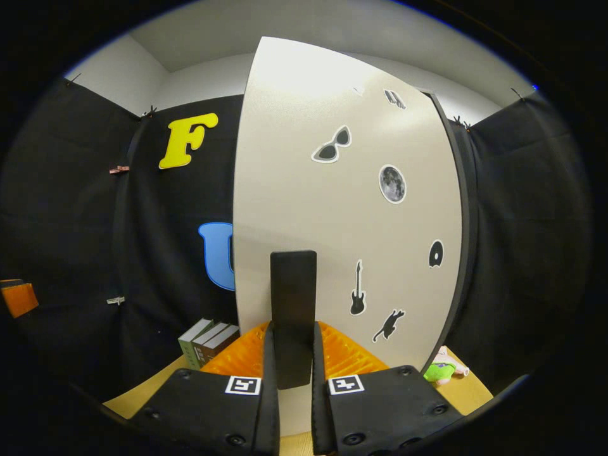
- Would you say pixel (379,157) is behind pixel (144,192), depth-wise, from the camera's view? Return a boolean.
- false
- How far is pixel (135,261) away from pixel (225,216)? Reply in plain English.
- Estimated: 0.409 m.
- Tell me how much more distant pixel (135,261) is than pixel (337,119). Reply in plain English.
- Close to 0.377 m.
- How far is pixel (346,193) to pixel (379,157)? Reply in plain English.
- Somewhere around 0.061 m.
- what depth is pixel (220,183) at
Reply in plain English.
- About 0.676 m from the camera.
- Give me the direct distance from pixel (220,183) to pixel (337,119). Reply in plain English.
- Around 0.603 m.
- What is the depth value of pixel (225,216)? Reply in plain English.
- It's about 0.669 m away.
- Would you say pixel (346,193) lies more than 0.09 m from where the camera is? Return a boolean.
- true
